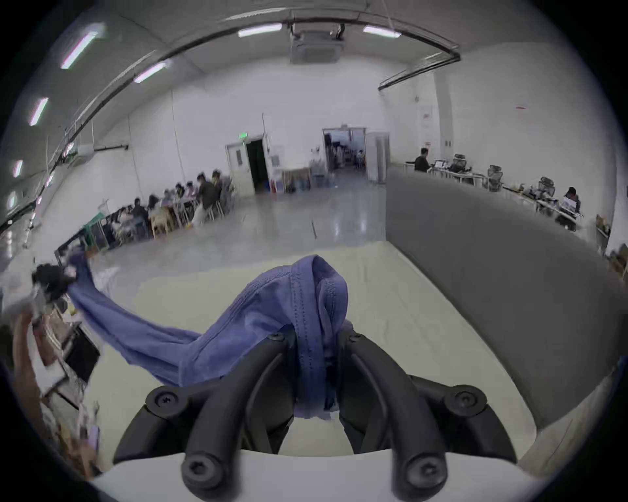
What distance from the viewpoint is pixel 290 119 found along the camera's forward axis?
5543mm

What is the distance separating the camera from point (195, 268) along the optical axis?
7.554 ft

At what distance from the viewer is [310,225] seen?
3.178 m

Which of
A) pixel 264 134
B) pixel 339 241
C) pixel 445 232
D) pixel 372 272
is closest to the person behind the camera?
pixel 445 232

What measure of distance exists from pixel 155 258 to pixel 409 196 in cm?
418.7

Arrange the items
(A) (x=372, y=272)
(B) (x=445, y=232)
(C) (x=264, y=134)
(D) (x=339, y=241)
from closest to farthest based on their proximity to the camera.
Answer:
1. (B) (x=445, y=232)
2. (A) (x=372, y=272)
3. (D) (x=339, y=241)
4. (C) (x=264, y=134)

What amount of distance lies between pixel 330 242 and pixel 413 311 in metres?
1.851

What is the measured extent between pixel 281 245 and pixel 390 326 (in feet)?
6.942

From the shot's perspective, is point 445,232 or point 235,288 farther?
point 235,288

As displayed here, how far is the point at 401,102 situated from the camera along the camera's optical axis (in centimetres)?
544.1

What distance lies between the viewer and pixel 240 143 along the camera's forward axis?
5676 millimetres

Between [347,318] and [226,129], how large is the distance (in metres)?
7.343

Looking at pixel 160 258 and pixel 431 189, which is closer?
pixel 431 189

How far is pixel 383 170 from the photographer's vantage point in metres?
5.859

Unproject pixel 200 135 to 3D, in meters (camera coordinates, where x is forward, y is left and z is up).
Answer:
(5.169, 4.225, 4.310)

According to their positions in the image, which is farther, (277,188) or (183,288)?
(277,188)

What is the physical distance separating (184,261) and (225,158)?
499.6 cm

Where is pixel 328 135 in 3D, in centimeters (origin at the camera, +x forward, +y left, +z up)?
(640.1, -57.2, 454.1)

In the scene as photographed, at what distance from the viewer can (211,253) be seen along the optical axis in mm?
2676

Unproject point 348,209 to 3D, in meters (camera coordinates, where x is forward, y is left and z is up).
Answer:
(3.698, -0.712, 0.845)

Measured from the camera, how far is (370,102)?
214.66 inches

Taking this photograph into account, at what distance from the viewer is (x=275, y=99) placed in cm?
508.4

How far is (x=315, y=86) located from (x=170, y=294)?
751.4 cm
